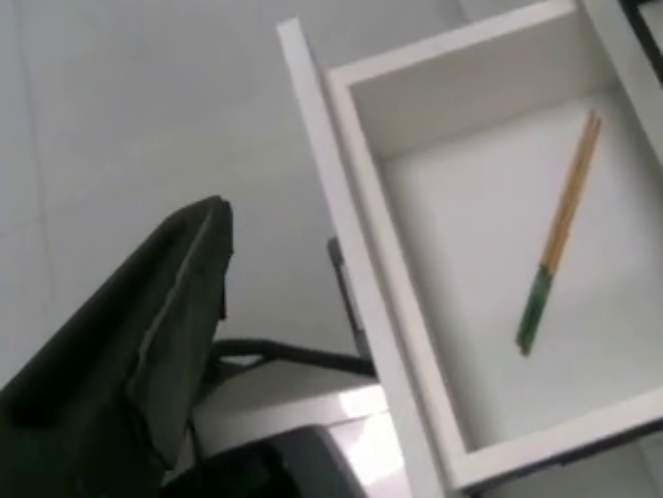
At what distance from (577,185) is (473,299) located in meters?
0.145

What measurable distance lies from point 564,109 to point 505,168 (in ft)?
0.272

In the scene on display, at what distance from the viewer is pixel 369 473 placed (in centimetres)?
73.7

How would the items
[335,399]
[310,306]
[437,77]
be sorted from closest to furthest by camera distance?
[437,77] → [335,399] → [310,306]

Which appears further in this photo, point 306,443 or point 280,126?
point 280,126

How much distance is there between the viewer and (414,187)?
25.65 inches

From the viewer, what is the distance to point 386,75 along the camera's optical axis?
0.549m

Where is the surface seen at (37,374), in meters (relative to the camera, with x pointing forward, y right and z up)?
(0.089, -0.034, -0.015)

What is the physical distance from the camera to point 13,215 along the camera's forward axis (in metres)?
1.258

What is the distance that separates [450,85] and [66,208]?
84.6 centimetres

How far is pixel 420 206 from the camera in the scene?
2.117ft

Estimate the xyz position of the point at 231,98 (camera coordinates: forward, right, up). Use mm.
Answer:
(1202, -163, 253)

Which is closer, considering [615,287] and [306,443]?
[615,287]

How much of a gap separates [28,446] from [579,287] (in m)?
0.568

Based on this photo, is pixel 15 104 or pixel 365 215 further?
pixel 15 104

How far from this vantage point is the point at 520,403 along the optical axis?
57.0 cm

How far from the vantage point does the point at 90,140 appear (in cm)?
125.7

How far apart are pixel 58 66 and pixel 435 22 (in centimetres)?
67.7

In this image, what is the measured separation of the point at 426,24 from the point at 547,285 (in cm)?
67.8

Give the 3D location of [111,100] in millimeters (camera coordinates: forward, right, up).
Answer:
(1268, -373, 257)

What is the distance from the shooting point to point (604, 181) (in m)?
0.613

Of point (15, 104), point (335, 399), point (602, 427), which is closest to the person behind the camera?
point (602, 427)

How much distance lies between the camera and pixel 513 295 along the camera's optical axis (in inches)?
23.65
